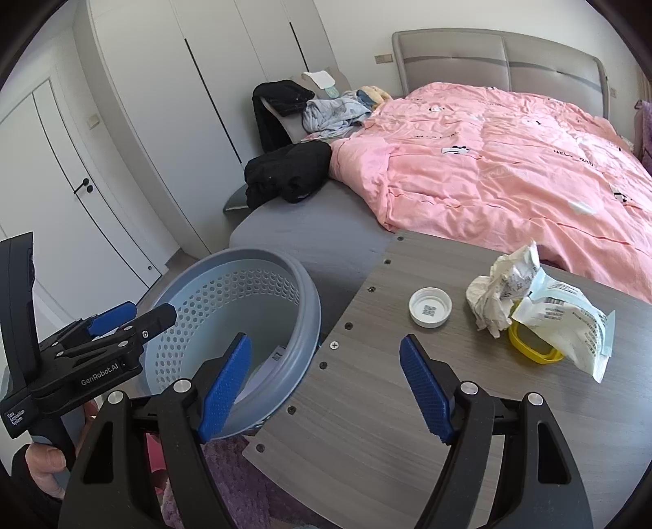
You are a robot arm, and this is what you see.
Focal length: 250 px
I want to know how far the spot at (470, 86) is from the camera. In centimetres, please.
Close to 119.4 cm.
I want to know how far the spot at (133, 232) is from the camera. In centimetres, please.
Close to 140.8 cm.
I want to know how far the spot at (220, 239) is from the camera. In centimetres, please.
Close to 148.2 cm.
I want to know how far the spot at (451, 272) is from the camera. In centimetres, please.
Close to 24.4 cm.
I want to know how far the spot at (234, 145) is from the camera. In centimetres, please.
Close to 136.6 cm.
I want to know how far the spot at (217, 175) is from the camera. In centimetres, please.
Close to 134.2 cm.
